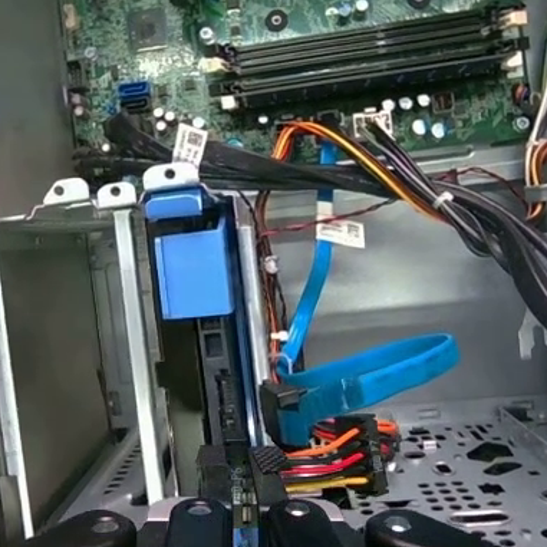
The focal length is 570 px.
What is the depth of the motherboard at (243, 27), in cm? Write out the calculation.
Real size ~ 24.4 cm
Edge pixels: (63, 27), (524, 27)
Size in the image = 524 - 63 = 461 px
Depth = focal length * real size / size in the image = 570 * 24.4 / 461 = 30.2 cm
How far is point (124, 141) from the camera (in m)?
0.27
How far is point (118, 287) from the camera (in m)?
0.34
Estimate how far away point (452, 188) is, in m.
0.25
